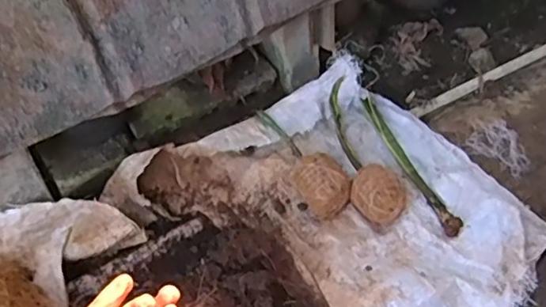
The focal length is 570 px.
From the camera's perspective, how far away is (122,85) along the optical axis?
0.712 meters

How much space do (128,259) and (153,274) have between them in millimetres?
45

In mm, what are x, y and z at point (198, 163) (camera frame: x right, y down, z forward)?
(-127, 17, 962)

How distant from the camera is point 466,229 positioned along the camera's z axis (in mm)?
867

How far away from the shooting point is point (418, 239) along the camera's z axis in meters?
0.868

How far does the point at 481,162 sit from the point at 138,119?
58.4cm

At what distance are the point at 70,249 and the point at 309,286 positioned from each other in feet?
1.141

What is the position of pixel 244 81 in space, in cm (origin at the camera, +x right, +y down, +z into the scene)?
(-5.2, -13.0, 101.7)

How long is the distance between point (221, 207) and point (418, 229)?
31.0cm

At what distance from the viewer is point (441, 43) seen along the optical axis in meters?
1.115

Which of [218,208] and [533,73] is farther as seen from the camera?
[533,73]

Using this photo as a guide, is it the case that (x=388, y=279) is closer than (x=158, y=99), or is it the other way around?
(x=388, y=279)

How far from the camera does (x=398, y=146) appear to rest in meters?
0.962

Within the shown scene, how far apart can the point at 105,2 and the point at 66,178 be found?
1.146 ft

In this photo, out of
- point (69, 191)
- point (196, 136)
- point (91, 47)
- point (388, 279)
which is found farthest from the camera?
point (196, 136)

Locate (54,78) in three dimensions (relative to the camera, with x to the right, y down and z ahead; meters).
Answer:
(-0.259, -0.089, 0.671)

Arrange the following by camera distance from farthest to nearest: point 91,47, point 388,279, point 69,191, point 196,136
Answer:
1. point 196,136
2. point 69,191
3. point 388,279
4. point 91,47

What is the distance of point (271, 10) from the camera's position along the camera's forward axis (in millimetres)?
779

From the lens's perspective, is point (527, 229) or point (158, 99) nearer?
point (527, 229)

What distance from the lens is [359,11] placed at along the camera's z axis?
109.9 cm

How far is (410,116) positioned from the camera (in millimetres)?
983

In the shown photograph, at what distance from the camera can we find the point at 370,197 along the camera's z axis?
2.788 ft

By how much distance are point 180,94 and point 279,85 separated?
0.595ft
